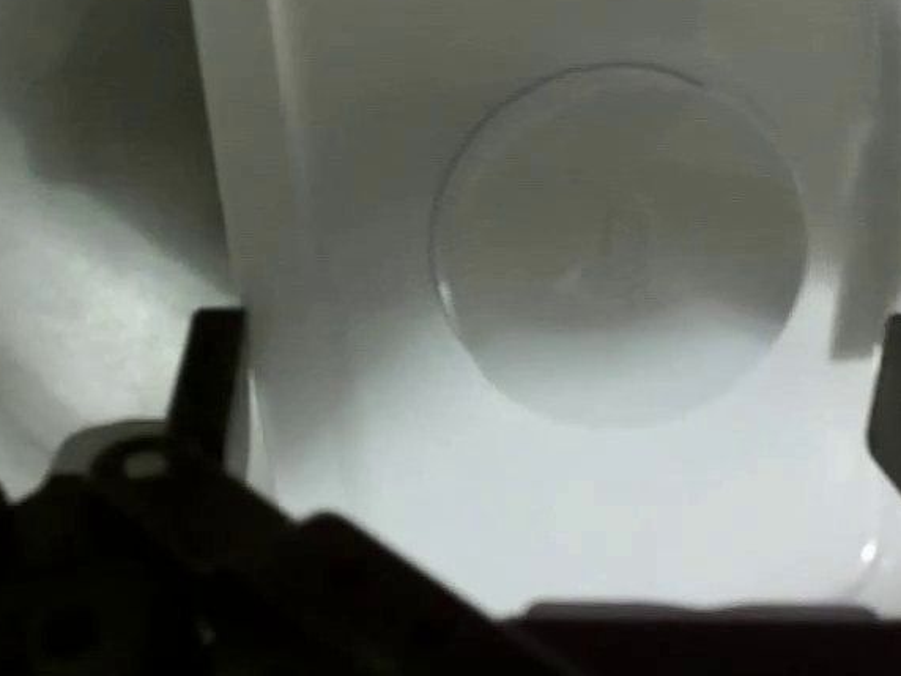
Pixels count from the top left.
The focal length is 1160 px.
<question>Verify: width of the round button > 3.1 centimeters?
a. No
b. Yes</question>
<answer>b.</answer>
